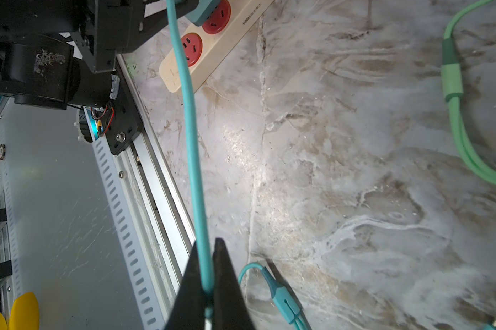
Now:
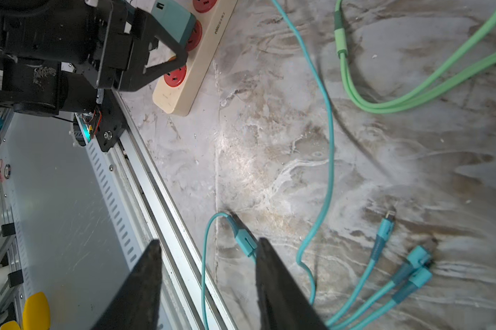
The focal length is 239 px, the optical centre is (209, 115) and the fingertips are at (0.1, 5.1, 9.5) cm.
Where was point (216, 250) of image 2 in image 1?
[245, 299]
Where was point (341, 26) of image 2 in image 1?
[455, 61]
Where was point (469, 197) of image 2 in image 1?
out of view
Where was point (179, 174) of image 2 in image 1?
[203, 199]
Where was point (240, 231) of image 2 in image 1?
[278, 289]
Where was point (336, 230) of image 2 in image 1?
[413, 315]
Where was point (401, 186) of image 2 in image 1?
out of view
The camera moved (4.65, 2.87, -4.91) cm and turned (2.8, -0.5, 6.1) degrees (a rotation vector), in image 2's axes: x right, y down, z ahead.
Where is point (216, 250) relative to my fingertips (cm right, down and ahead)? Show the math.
In image 1: (245, 299)
Lens distortion: small
Corrected for the turn = (245, 299) rotated by (-2.8, 0.5, -6.1) degrees = (269, 313)
Parallax in y = 313 - 250 = 63 px
Pixels from centre = 313 - 115 = 198 px
Depth = (focal length * move down - pixels from centre * move ahead) / parallax = (239 * 2.87 - 198 * (-4.91)) / 63 = (685.93 - (-972.18)) / 63 = 1658.11 / 63 = 26.3 cm
Right of the camera ~ 0.7 cm
Down from the camera ~ 13.9 cm
Offset = (right, down, depth) - fingertips = (0.7, 13.9, 26.3) - (0.1, 5.1, 9.5) = (0.6, 8.8, 16.8) cm
If I closed now, would that point be between the fingertips? no
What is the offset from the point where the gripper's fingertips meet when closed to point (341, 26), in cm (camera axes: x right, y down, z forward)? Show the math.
In image 1: (455, 61)
Lens distortion: small
Corrected for the turn = (455, 61) rotated by (-2.8, 0.5, -6.1) degrees = (450, 47)
Parallax in x = 450 - 341 = 109 px
Pixels from centre = 450 - 209 = 241 px
Depth = (focal length * move right - pixels from centre * move ahead) / parallax = (239 * 4.65 - 241 * (-4.91)) / 109 = (1111.35 - (-1183.31)) / 109 = 2294.66 / 109 = 21.1 cm
Right of the camera ~ 11.8 cm
Down from the camera ~ -7.3 cm
Offset = (right, down, depth) - fingertips = (11.8, -7.3, 21.1) - (0.1, 5.1, 9.5) = (11.7, -12.4, 11.6) cm
If I closed now, would that point be between the fingertips? no
